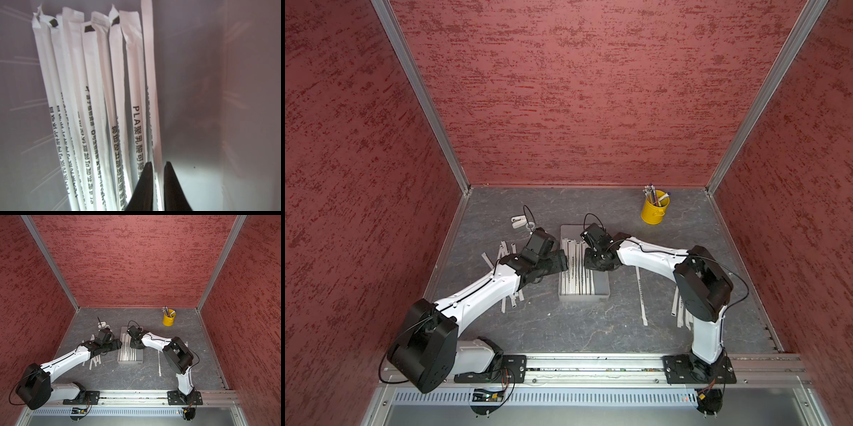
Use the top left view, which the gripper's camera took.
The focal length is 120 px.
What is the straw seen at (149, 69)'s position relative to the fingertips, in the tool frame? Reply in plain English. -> Getting the fingertips onto the straw seen at (149, 69) requires moving 0.3 inches left, 2.6 inches up and 1.4 inches forward.
